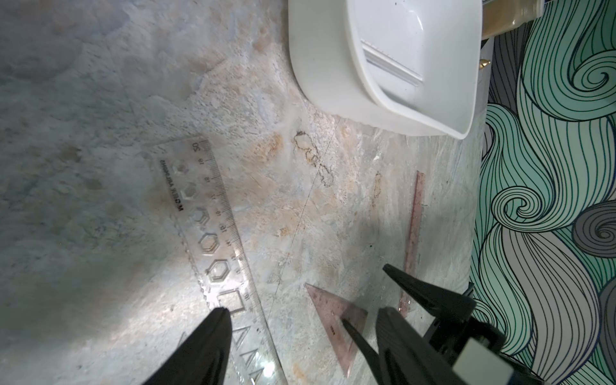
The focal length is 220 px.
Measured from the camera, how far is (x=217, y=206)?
13.2cm

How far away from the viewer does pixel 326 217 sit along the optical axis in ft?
0.65

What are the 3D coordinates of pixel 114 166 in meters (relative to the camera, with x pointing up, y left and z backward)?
(0.013, 0.088, -0.100)

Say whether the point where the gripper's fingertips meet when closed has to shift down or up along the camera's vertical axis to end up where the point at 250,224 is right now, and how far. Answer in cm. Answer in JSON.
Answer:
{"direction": "up", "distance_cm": 3.2}

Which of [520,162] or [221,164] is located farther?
[520,162]

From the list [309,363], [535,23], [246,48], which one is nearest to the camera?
[246,48]

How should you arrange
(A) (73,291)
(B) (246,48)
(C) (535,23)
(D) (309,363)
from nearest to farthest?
(A) (73,291) → (B) (246,48) → (D) (309,363) → (C) (535,23)

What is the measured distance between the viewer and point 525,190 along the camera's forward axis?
58.2cm

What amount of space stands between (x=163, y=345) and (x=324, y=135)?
0.17 metres

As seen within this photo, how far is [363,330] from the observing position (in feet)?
0.85

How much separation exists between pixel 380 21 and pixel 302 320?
0.929 ft

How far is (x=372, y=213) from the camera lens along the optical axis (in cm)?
25.1

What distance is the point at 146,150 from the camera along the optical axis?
108 millimetres

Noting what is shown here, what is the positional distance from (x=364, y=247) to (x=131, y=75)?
0.23 meters

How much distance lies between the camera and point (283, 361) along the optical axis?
180 millimetres

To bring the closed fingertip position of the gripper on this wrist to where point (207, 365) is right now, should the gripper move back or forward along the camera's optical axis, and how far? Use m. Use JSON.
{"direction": "back", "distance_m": 0.020}

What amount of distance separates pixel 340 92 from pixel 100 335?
0.17m

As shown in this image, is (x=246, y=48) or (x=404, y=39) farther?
(x=404, y=39)

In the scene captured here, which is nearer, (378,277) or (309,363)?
(309,363)

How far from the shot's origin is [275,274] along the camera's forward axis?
0.545 feet

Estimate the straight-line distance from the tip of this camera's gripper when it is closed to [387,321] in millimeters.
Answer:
35

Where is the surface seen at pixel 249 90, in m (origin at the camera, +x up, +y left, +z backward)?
(0.064, 0.035, -0.140)

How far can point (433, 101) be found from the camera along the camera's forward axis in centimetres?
28.2

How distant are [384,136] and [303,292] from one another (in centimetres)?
18.3

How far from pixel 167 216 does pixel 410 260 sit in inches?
12.93

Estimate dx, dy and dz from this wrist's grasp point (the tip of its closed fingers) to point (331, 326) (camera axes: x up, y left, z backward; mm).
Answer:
(-72, -28, -122)

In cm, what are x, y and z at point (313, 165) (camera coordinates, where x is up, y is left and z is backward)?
(2.4, -0.9, -18.3)
